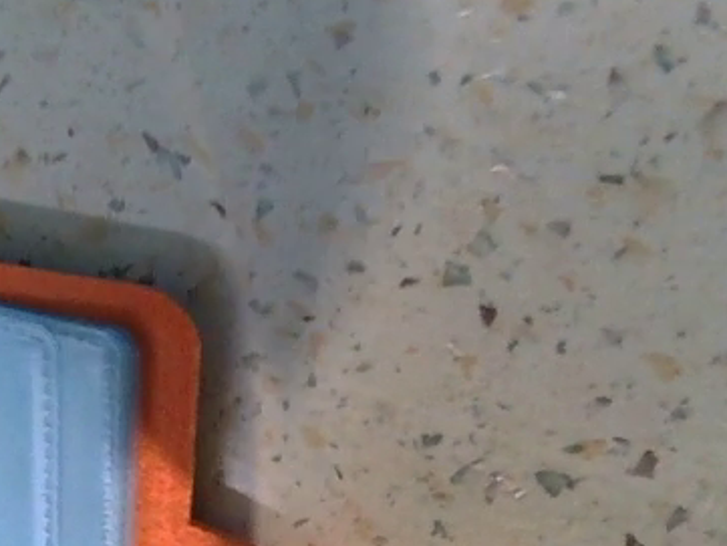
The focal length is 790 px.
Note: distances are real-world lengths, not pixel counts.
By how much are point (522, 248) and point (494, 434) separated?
22mm

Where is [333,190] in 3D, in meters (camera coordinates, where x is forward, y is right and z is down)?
(0.091, -0.004, -0.009)

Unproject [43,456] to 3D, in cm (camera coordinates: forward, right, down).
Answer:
(9.4, -4.0, 2.3)

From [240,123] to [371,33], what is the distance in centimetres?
1.8

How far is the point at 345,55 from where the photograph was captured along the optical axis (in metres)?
0.089

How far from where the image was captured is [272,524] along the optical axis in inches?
3.93

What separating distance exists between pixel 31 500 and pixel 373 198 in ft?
0.188

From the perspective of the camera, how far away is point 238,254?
95mm

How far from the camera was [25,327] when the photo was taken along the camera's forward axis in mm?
91

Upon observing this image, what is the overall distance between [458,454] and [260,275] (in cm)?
3.2

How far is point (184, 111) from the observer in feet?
0.306

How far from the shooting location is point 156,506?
96mm

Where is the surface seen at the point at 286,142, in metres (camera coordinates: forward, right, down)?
(0.092, -0.009, -0.015)

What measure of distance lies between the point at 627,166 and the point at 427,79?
0.023 metres

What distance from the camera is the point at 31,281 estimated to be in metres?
0.094

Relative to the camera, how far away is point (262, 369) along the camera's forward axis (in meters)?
0.097

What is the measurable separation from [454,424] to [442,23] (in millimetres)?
44

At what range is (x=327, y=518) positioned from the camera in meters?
0.098
